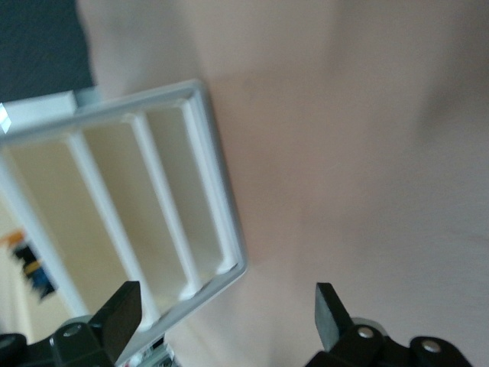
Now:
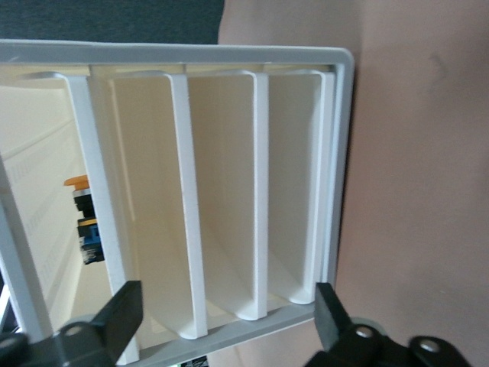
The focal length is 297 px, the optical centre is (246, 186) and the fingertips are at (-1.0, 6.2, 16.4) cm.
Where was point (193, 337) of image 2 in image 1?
[149, 326]
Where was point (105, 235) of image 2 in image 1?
[54, 267]
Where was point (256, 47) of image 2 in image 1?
[128, 99]
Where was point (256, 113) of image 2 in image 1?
[145, 143]
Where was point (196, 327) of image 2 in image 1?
[149, 316]
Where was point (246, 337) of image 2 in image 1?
[190, 309]
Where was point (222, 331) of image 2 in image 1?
[171, 313]
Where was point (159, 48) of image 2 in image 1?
[53, 119]
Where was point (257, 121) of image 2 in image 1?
[147, 148]
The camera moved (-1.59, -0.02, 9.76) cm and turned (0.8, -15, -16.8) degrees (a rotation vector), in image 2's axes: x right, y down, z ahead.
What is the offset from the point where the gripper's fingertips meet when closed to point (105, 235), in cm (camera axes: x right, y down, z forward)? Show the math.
In image 1: (54, 267)
Lens distortion: small, but the point shifts too little to triangulate reliably
Depth by eye ~ 22.3 cm
Right of the camera = (x - centre x) * depth / focal length = (105 - 246) * 22.3 / 297 = -10.6 cm
Down from the camera = (y - centre y) * depth / focal length = (235 - 186) * 22.3 / 297 = 3.7 cm
Offset = (right, down, depth) - fingertips = (-10.6, 3.7, 22.3) - (-1.0, 6.2, 16.4) = (-9.6, -2.5, 5.9) cm
Between the fingers? no
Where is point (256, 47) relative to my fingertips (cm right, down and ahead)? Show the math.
In image 1: (128, 99)
Lens distortion: small
Corrected for the turn = (128, 99) rotated by (-0.8, 15, 16.8) degrees = (238, 90)
Shift in y = 90 - 47 = 43 px
Pixels from centre = 90 - 186 = -96 px
Depth = (focal length * move down - pixels from centre * move ahead) / shift = (297 * (-0.02) - (-96) * 9.76) / 43 = (-5.94 - (-936.96)) / 43 = 931.02 / 43 = 21.7 cm
Right of the camera = (x - centre x) * depth / focal length = (256 - 246) * 21.7 / 297 = 0.7 cm
Down from the camera = (y - centre y) * depth / focal length = (47 - 186) * 21.7 / 297 = -10.2 cm
Offset = (right, down, depth) - fingertips = (0.7, -10.2, 21.7) - (-1.0, 6.2, 16.4) = (1.7, -16.4, 5.3) cm
Between the fingers? no
